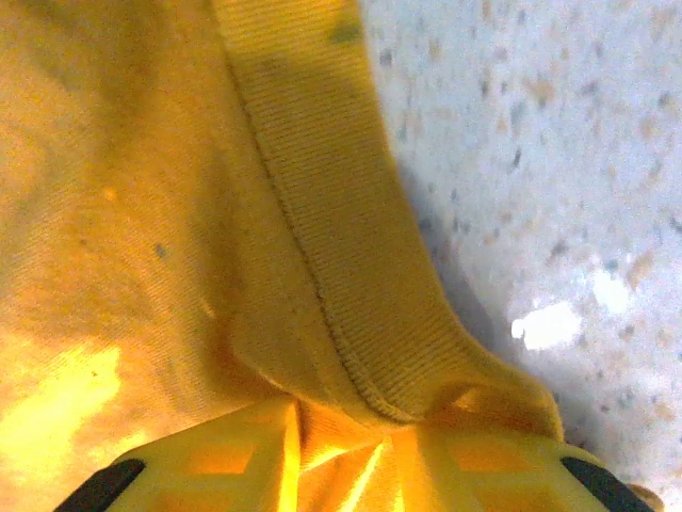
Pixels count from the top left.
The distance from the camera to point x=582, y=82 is 6 cm.
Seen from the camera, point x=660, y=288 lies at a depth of 7 cm.
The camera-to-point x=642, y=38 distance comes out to 6 cm.
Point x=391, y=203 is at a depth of 7 cm.
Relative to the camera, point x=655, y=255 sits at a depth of 7 cm.
